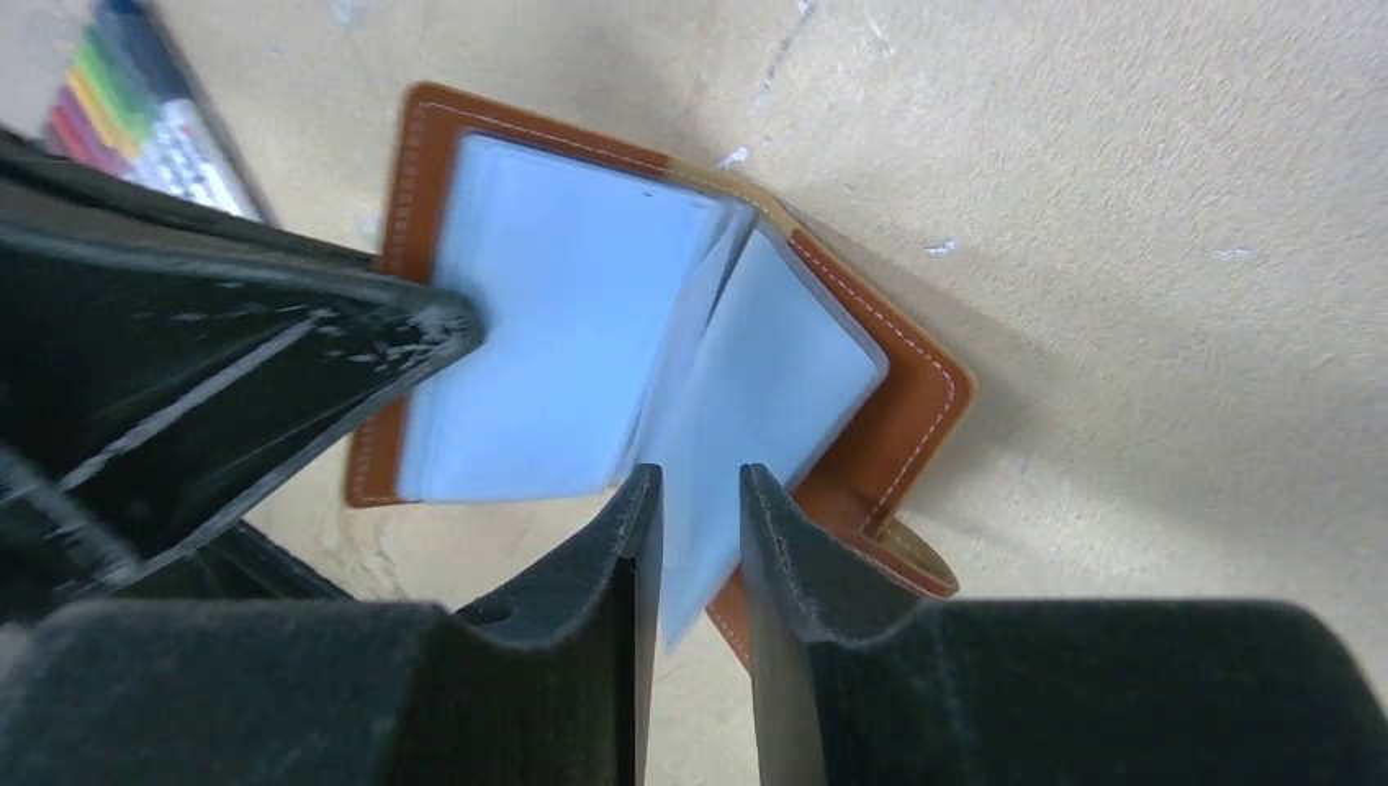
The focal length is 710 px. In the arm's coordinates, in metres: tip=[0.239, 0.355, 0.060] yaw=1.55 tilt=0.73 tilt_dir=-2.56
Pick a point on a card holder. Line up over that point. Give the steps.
Card holder: at (850, 490)
Going straight down, the gripper lands at: (730, 453)
Gap right in the picture ≈ 0.027 m
Gap up in the picture ≈ -0.006 m
Picture right, in the arm's axes = (cos(yaw), sin(yaw)) = (cos(1.55), sin(1.55)) = (0.021, 1.000)
Picture up, in the arm's axes = (-sin(yaw), cos(yaw)) = (-1.000, 0.021)
Move = gap right · picture right + gap up · picture up = 0.027 · (0.021, 1.000) + (-0.006) · (-1.000, 0.021) = (0.007, 0.027) m
Goal = tip + move = (0.239, 0.355) + (0.007, 0.027) = (0.246, 0.382) m
Length of the move = √(0.007² + 0.027²) = 0.028 m
Lined up before the move (within 0.02 m)? 0.028 ≥ 0.02, so no
